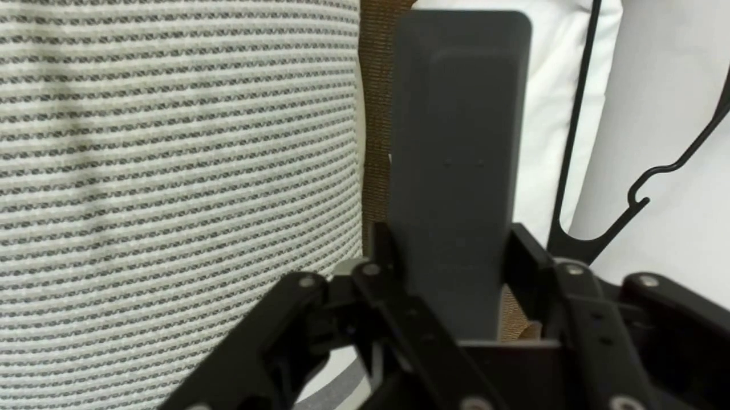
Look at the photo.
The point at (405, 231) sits 15.2 centimetres from the camera.
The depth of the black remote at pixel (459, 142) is 13.8 centimetres.
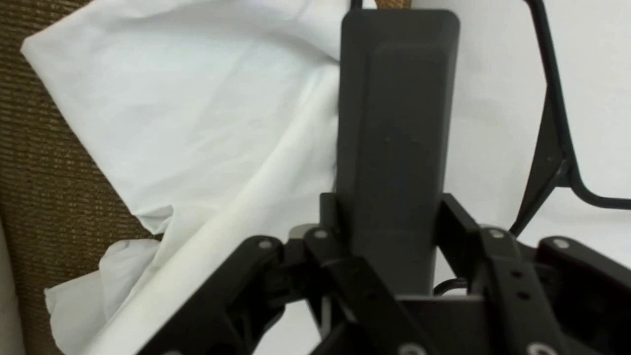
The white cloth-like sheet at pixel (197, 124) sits 19.2 centimetres from the camera.
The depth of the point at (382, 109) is 13.4 centimetres.
